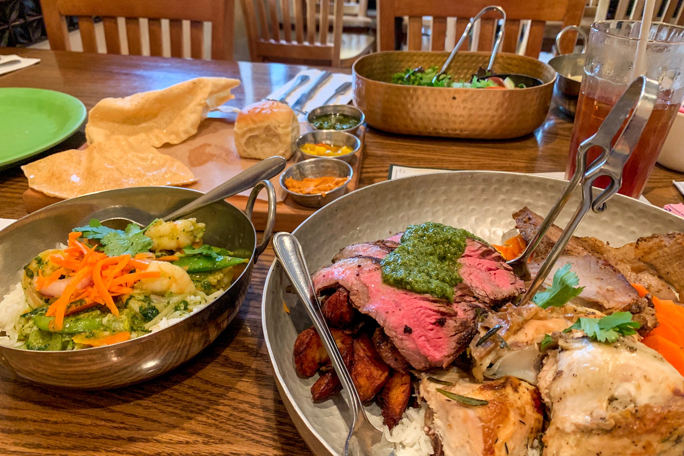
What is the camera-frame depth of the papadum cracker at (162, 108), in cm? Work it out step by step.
Edge pixels: (85, 129), (234, 96)
True size parallel to the image plane ≈ 16.7 cm
Apparent size = sqrt((234 - 85)^2 + (129 - 96)^2) = 153 px
Focal length ≈ 580 px
Distance from the camera = focal length * true size / apparent size = 580 * 16.7 / 153 = 63.3 cm
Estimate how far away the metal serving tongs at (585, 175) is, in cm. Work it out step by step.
Edge pixels: (656, 81), (518, 305)
True size parallel to the image plane ≈ 12.3 cm
Apparent size = sqrt((656 - 518)^2 + (305 - 81)^2) = 263 px
Distance from the camera = focal length * true size / apparent size = 580 * 12.3 / 263 = 27.1 cm
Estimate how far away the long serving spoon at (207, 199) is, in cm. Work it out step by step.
Edge pixels: (109, 227), (285, 161)
True size parallel to the image plane ≈ 15.1 cm
Apparent size = sqrt((285 - 109)^2 + (227 - 161)^2) = 188 px
Distance from the camera = focal length * true size / apparent size = 580 * 15.1 / 188 = 46.6 cm
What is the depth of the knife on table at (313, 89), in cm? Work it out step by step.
Edge pixels: (328, 71), (295, 110)
True size parallel to the image plane ≈ 6.4 cm
Apparent size = sqrt((328 - 295)^2 + (110 - 71)^2) = 51 px
Distance from the camera = focal length * true size / apparent size = 580 * 6.4 / 51 = 72.8 cm
